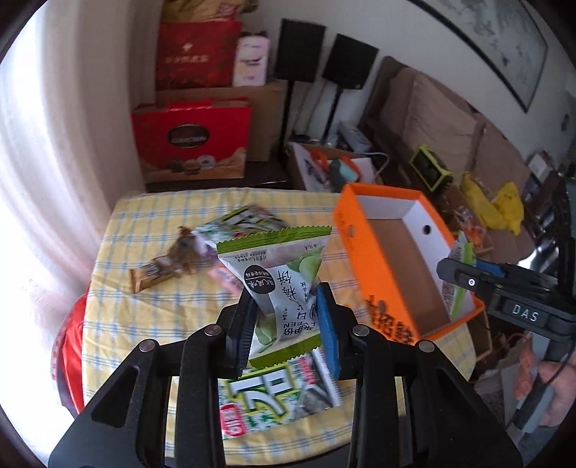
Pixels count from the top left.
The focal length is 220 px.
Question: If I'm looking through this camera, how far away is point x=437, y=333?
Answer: 0.187 meters

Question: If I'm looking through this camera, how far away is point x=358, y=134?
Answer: 0.929 meters

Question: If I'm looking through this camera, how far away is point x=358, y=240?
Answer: 0.292 meters

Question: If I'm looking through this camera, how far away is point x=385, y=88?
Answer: 0.838 meters

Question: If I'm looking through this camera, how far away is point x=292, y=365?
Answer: 0.201 meters

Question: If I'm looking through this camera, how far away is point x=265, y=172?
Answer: 0.704 meters

